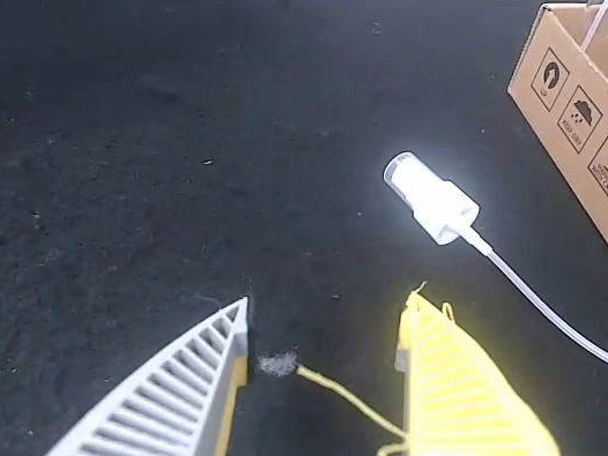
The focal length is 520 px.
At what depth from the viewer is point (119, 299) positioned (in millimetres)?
194

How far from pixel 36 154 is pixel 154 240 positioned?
74 mm

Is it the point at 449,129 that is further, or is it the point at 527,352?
the point at 449,129

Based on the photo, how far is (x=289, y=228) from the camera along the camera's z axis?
0.718 feet

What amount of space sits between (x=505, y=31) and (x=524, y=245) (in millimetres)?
180

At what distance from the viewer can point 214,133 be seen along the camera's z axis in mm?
254

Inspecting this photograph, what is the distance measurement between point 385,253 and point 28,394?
0.14 metres

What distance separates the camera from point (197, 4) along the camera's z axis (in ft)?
1.11

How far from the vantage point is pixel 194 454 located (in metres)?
0.08

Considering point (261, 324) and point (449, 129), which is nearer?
point (261, 324)

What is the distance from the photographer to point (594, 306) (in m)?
0.20

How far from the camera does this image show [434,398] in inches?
3.80

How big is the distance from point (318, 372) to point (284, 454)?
0.03 metres

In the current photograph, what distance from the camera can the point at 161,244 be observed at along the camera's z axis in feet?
0.69

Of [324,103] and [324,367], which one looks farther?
[324,103]

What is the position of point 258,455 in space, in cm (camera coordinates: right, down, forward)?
(-1.4, 7.1, 16.4)

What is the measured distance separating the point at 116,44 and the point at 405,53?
0.17 metres

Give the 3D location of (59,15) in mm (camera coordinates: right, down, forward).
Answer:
(-146, -127, 322)

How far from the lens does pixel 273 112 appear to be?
0.878 feet

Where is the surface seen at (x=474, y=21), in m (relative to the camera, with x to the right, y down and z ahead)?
(0.111, -0.135, 0.345)

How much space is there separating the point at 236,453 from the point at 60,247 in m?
0.10
